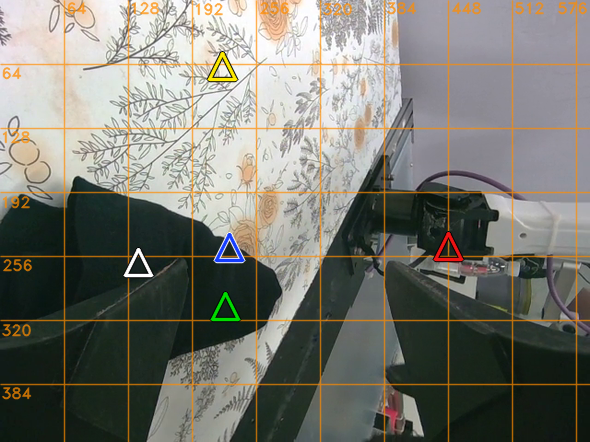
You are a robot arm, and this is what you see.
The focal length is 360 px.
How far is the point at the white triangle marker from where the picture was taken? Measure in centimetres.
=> Roughly 13.7 cm from the viewpoint.
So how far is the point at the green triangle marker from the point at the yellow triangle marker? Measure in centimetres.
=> Around 14.0 cm.
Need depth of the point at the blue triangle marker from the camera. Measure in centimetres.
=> Estimated at 16.5 cm.
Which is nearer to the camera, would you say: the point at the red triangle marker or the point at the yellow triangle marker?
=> Closer: the point at the yellow triangle marker
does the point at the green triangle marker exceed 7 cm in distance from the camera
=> Yes.
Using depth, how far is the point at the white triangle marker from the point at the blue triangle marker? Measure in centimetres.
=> Around 4.1 cm, point to point.
